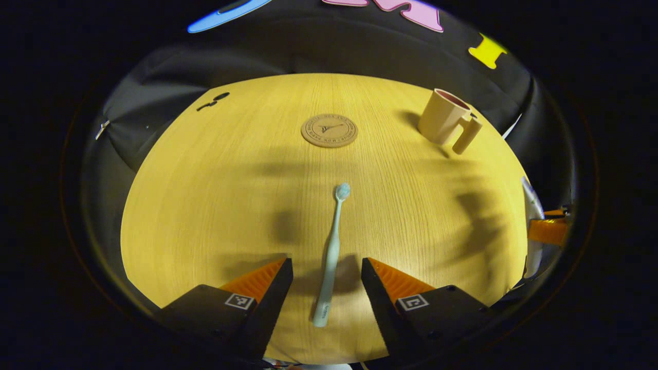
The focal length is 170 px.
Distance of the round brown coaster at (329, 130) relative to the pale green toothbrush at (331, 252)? 0.196 meters
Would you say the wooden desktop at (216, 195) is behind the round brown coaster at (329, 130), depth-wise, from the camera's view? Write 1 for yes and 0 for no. 0
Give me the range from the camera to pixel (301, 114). 0.266 meters
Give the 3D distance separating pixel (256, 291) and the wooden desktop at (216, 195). 0.151 meters
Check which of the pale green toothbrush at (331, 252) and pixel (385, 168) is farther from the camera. pixel (385, 168)
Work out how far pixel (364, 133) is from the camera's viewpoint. 0.245 meters
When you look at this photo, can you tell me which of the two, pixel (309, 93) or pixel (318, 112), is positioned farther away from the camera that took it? pixel (309, 93)
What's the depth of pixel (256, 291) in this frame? 0.081 meters
